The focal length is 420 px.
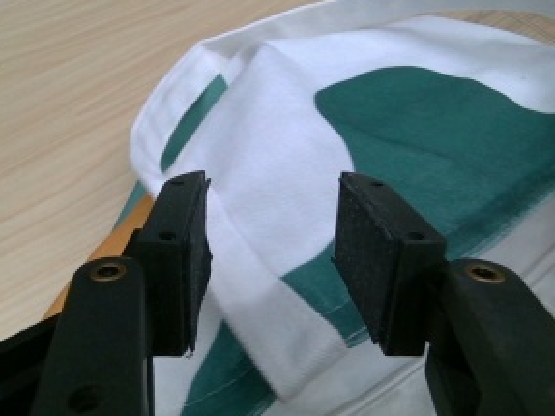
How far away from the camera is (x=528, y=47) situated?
260 millimetres

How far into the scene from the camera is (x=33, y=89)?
0.319m

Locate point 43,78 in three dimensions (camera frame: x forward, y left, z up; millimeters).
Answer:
(326, 191, 106)

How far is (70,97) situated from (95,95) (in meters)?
0.020

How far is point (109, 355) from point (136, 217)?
0.184m

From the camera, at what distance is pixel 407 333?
0.282ft

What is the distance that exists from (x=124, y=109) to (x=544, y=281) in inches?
11.82

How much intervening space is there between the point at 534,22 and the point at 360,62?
0.241m

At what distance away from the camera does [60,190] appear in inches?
10.82

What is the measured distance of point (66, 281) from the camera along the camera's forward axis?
0.244 m

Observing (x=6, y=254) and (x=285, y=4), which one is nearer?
(x=6, y=254)

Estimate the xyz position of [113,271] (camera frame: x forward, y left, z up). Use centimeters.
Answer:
(7.4, 3.0, -1.2)

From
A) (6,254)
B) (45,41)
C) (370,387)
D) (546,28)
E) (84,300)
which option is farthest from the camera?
(546,28)

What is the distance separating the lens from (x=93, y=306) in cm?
6.4

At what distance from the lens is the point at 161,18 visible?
37.4 centimetres

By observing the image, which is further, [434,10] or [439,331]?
[434,10]

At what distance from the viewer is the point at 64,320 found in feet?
0.197

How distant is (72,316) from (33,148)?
0.914 feet

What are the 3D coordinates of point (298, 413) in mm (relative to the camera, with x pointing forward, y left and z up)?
(206, -10, -100)

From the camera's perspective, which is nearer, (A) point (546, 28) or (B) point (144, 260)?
(B) point (144, 260)

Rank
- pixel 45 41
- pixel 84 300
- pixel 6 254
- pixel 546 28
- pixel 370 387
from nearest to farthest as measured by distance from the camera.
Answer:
pixel 84 300 < pixel 370 387 < pixel 6 254 < pixel 45 41 < pixel 546 28

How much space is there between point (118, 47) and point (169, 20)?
0.181 ft

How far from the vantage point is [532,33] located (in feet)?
1.282
